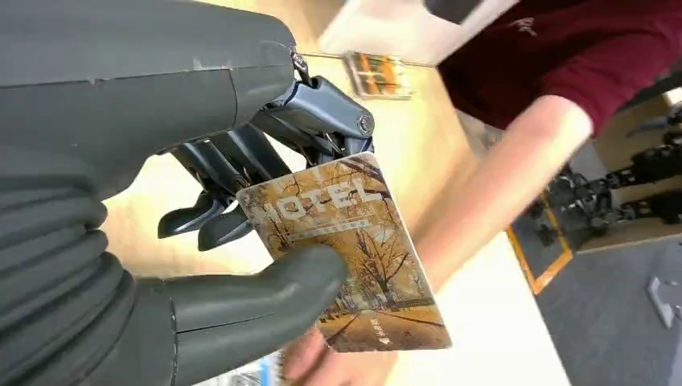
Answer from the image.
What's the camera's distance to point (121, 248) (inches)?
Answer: 7.2 in
